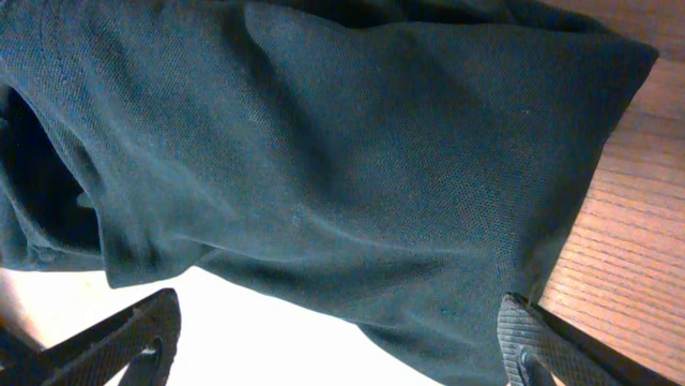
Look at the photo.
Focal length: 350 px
Work out how far left or right the black fabric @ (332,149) is from the claw. -> Left 0.3 cm.
From the gripper's perspective, how far above or below its aim is the black fabric? -> Up 3.2 cm.
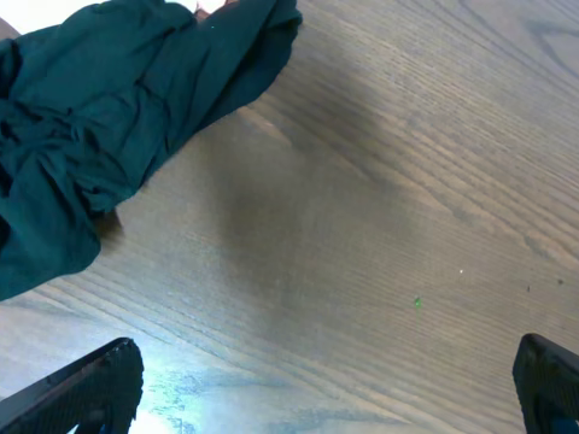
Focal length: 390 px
Work out how far left or right the dark cloth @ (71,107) is from the claw. -> Left 16.0 cm.
From the gripper's perspective, how far above or below its aim is the dark cloth? -> Up 2.6 cm.
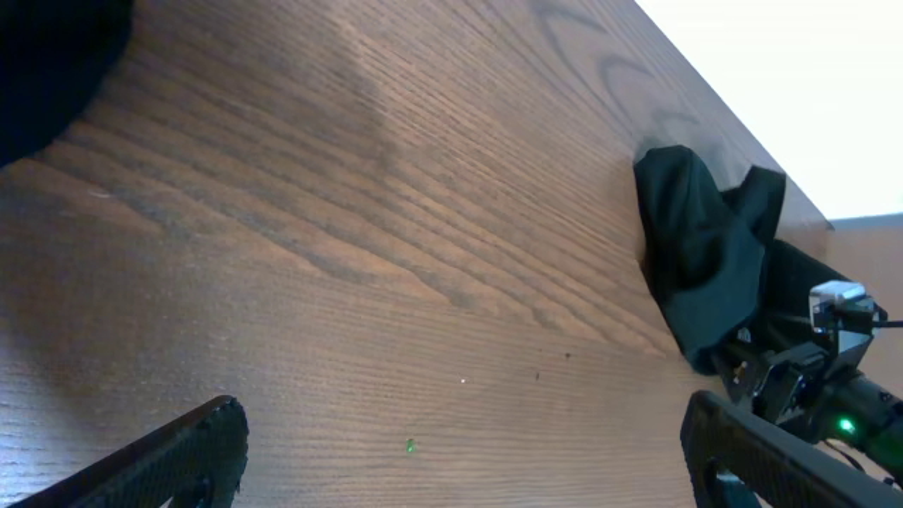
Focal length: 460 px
Work out how far left or right the dark cloth @ (710,227) is from the claw. -> Right 25.0 cm.
From the gripper's perspective, how far above or below its aim is the black fabric @ (64,35)? -> Up 7.1 cm.
